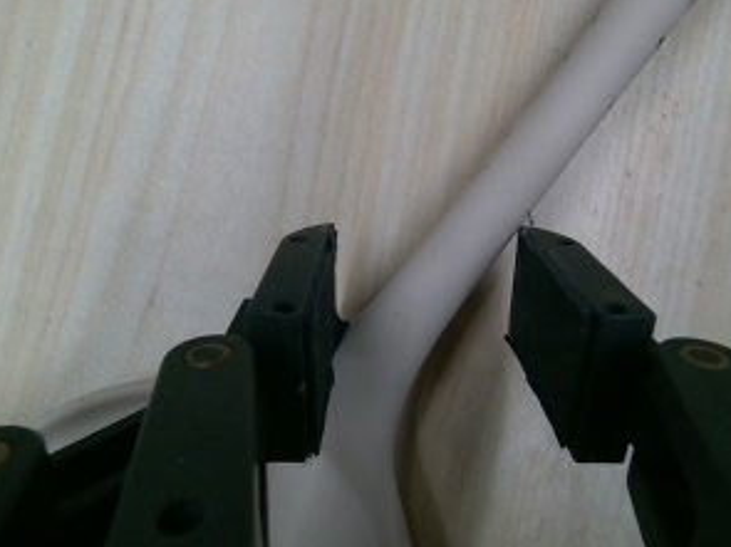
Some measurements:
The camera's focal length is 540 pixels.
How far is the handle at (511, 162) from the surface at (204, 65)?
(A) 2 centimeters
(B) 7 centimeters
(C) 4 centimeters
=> (B) 7 centimeters
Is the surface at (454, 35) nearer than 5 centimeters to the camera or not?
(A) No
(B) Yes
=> (A) No
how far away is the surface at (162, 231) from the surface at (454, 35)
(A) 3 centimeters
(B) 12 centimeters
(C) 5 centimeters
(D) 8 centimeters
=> (D) 8 centimeters
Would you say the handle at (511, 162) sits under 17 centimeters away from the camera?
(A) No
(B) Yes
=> (B) Yes
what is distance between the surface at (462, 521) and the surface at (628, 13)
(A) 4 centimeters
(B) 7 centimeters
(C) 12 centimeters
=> (C) 12 centimeters
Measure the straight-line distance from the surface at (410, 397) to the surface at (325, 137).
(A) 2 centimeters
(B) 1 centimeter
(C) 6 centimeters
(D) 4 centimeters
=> (C) 6 centimeters
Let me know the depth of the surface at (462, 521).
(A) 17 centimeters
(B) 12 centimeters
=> (B) 12 centimeters
